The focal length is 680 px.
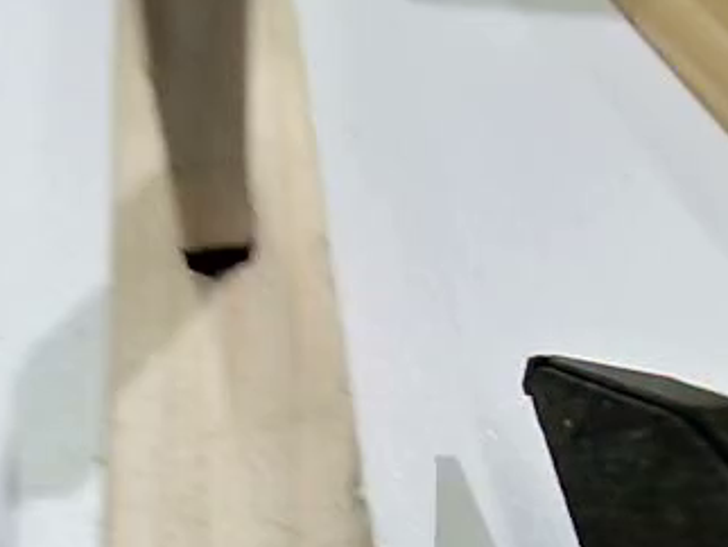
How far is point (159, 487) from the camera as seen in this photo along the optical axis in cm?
9.3

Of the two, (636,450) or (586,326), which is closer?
(636,450)

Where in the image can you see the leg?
(200, 66)

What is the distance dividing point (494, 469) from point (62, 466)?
7.1 centimetres

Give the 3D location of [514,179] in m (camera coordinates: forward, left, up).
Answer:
(0.156, -0.031, 0.019)

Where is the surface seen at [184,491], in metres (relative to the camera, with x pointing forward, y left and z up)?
(0.091, 0.025, -0.031)

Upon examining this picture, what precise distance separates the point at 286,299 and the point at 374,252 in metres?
0.03

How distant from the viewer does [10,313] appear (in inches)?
4.49

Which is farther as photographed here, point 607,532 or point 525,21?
point 525,21

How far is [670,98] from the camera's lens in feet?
0.59

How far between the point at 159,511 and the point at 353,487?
1.15 inches

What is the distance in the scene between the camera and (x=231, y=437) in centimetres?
9.6

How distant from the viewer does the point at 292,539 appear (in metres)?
0.09

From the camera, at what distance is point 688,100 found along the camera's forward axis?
182 mm

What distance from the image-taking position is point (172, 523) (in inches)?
3.52

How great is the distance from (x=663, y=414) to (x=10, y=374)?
0.315 feet

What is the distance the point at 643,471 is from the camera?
7.5 centimetres

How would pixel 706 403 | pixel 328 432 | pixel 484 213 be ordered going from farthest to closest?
pixel 484 213, pixel 328 432, pixel 706 403
